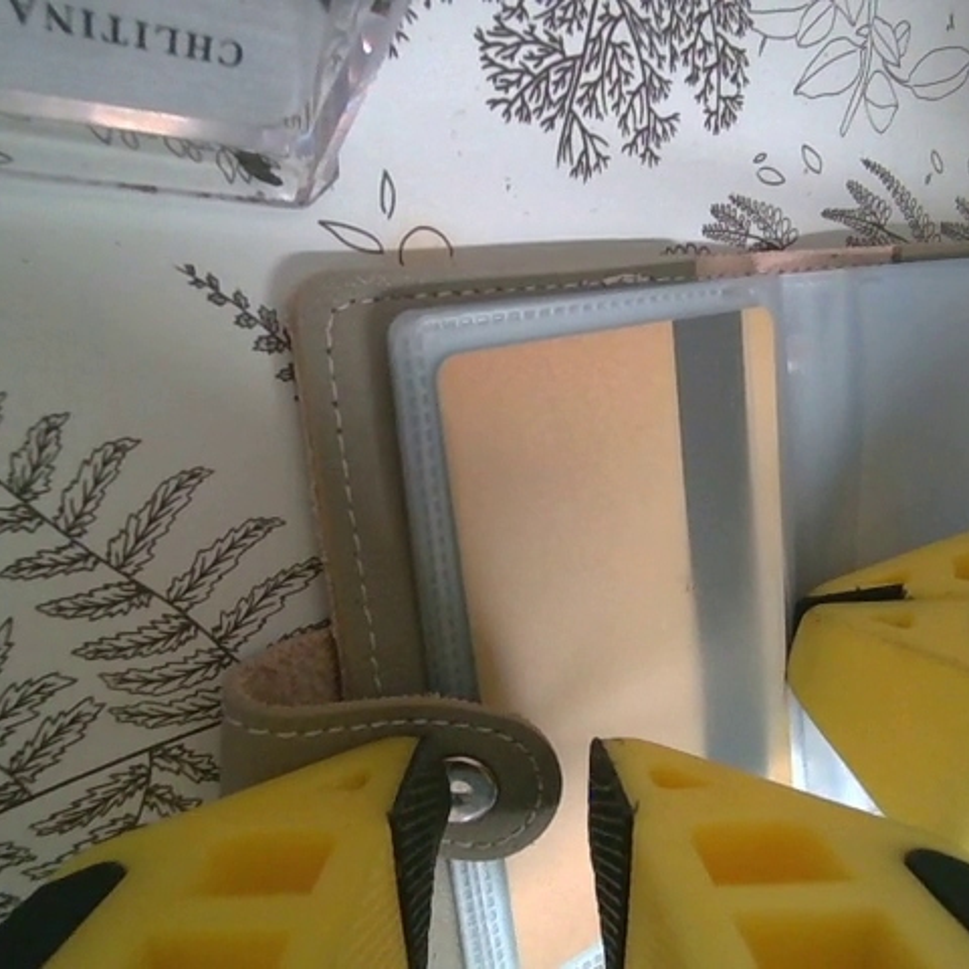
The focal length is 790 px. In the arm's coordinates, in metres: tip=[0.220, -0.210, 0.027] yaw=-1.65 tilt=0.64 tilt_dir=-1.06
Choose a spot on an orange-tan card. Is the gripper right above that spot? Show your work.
Orange-tan card: at (554, 606)
Where the gripper would land: (514, 773)
Gap right in the image ≈ 0.010 m
Gap up in the image ≈ 0.019 m
Image right, in the arm's axes = (cos(yaw), sin(yaw)) = (cos(-1.65), sin(-1.65)) = (-0.079, -0.997)
Image up, in the arm's axes = (-sin(yaw), cos(yaw)) = (0.997, -0.079)
Move = gap right · image right + gap up · image up = 0.010 · (-0.079, -0.997) + 0.019 · (0.997, -0.079) = (0.018, -0.011) m
Target = tip + move = (0.220, -0.210) + (0.018, -0.011) = (0.238, -0.221) m
Distance to move = √(0.018² + (-0.011)²) = 0.021 m
Lined up (within 0.02 m)? 0.021 ≥ 0.02, so no
